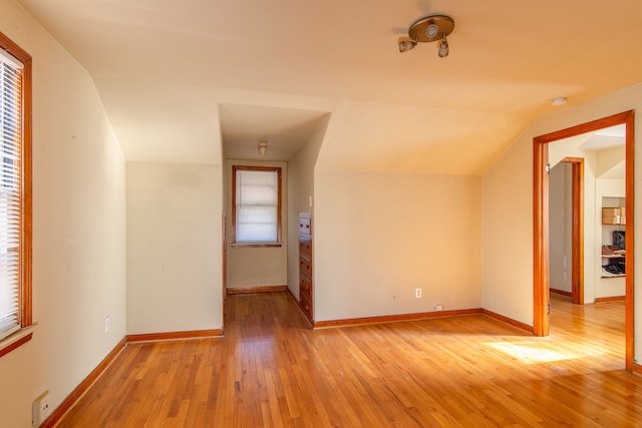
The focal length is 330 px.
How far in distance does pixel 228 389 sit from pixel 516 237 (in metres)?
3.58

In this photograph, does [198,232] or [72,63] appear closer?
[72,63]

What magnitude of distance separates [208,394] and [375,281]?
92.7 inches

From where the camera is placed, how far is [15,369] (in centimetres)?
172

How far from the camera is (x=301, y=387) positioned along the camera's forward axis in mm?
2586

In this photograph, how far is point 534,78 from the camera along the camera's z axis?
2691 millimetres

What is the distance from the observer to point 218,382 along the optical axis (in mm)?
2664

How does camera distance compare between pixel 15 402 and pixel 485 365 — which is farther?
pixel 485 365

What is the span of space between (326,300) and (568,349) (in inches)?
100.0

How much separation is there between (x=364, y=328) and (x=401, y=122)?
2426 mm

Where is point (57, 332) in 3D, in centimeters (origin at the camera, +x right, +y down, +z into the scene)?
(-171, 77, 214)

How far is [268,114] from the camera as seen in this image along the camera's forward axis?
3359 millimetres

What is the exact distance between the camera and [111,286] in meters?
3.09

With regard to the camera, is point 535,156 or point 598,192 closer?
point 535,156

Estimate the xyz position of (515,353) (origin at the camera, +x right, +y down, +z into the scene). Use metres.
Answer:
(1.90, 1.37, 3.24)

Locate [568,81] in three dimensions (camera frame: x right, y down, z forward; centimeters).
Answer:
(206, -110, 275)

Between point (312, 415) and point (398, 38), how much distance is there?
8.23 feet

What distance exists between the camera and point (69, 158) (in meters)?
2.28

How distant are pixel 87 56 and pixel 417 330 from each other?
406 centimetres

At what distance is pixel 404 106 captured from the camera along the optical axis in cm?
337

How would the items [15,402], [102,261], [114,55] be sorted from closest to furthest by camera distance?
[15,402] < [114,55] < [102,261]

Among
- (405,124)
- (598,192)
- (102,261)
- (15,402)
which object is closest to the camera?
(15,402)

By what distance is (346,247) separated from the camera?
4090mm
